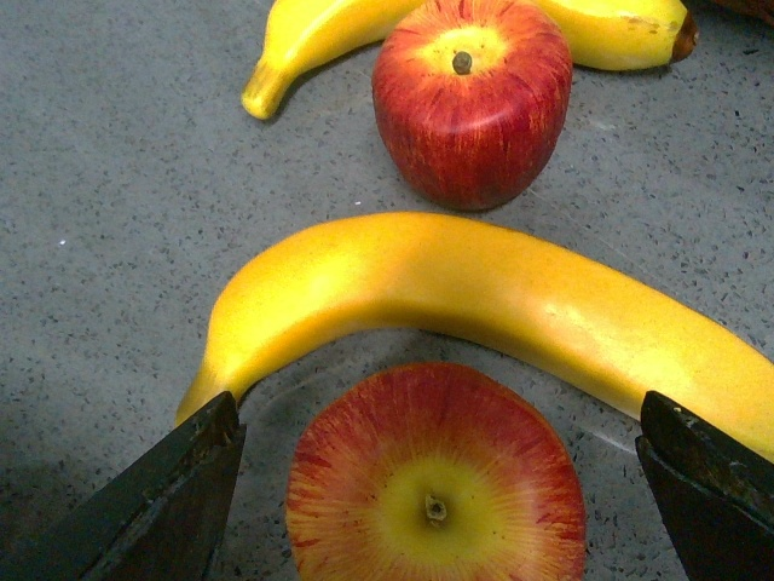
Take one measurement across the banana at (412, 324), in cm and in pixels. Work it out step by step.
Physical size ≈ 16.3 cm
Edges: (212, 312), (749, 345)
Size in the image = √((749 - 212)² + (345 - 312)²) = 538 px
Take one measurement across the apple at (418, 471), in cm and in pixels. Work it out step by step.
Physical size ≈ 6.0 cm
Edges: (290, 471), (573, 471)
Size in the image = 573 - 290 = 283 px
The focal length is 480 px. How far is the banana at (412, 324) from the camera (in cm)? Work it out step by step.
Depth = focal length · physical size / size in the image = 480 · 16.3 / 538 = 14.5 cm
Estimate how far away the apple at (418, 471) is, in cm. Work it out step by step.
Depth = focal length · physical size / size in the image = 480 · 6.0 / 283 = 10.2 cm
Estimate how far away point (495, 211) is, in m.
0.195
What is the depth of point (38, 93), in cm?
25.7
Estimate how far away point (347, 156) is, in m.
0.215
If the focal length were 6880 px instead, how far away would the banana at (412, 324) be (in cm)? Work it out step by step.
Depth = focal length · physical size / size in the image = 6880 · 16.3 / 538 = 208.4 cm
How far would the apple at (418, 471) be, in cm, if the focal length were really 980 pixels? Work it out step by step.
Depth = focal length · physical size / size in the image = 980 · 6.0 / 283 = 20.8 cm
